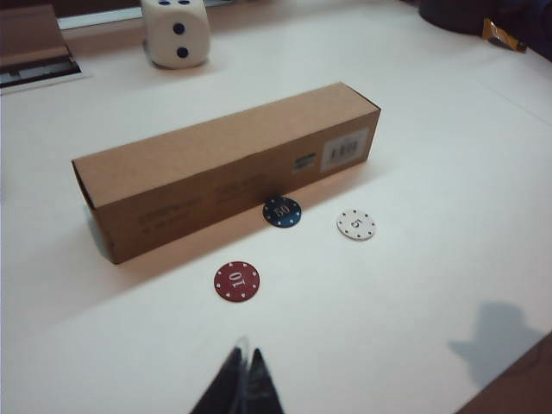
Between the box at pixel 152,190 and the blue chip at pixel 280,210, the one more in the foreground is the box.
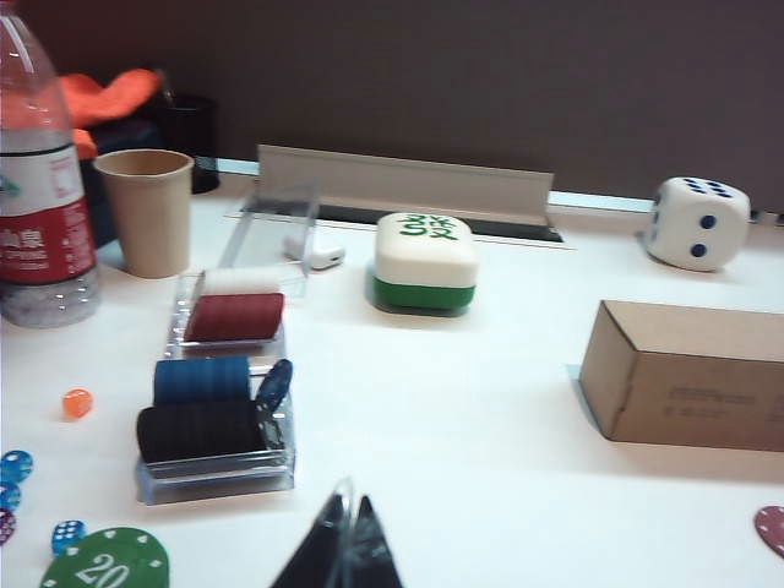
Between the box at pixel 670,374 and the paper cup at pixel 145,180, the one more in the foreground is the box.
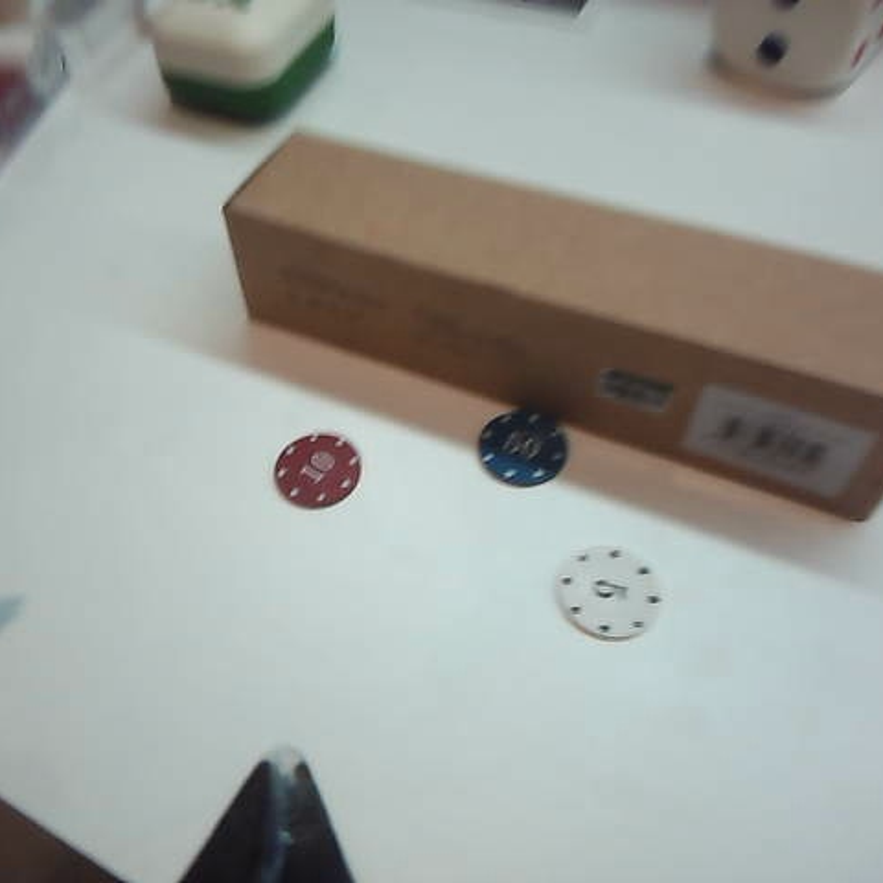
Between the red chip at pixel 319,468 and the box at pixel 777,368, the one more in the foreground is the box.
